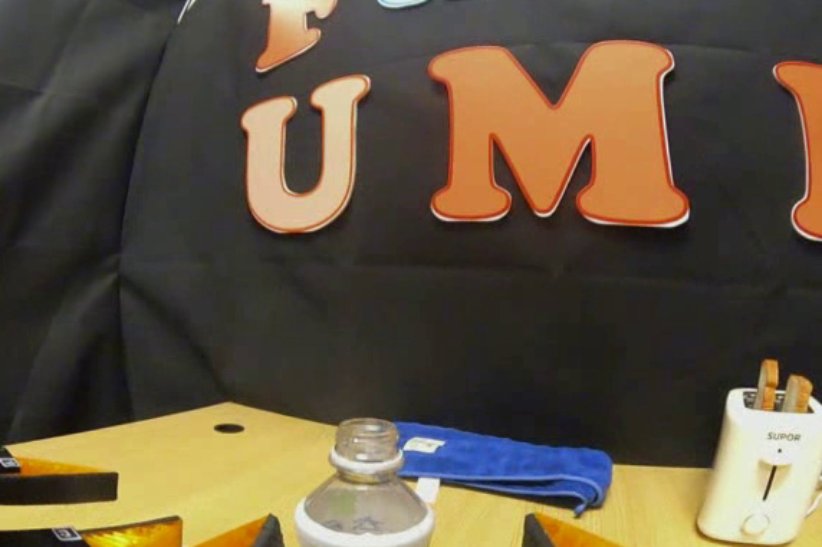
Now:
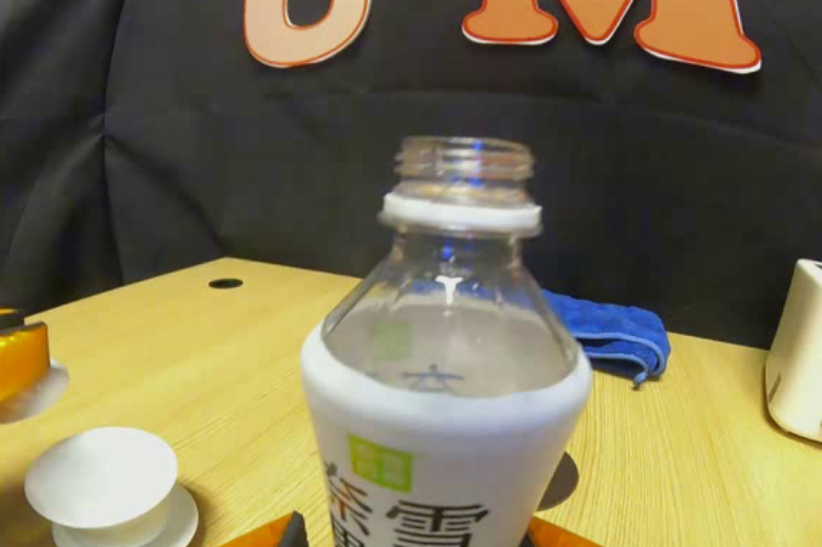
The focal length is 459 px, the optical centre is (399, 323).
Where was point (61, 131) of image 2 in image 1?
[81, 267]
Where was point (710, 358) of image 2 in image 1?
[653, 482]
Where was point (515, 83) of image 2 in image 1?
[476, 258]
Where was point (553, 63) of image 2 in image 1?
[508, 237]
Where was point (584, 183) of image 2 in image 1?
[537, 342]
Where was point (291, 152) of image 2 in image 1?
[286, 313]
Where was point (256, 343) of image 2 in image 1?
[255, 484]
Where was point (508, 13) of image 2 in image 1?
[469, 190]
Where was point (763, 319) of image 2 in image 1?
[706, 442]
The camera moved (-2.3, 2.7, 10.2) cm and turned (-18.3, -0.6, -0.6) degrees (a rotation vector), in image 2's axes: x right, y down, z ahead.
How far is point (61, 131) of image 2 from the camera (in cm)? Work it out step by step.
In image 1: (81, 267)
Lens distortion: too large to triangulate
Depth by eye ≈ 61.0 cm
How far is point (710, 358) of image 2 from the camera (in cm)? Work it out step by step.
In image 1: (653, 482)
Lens distortion: too large to triangulate
Depth by eye ≈ 45.2 cm
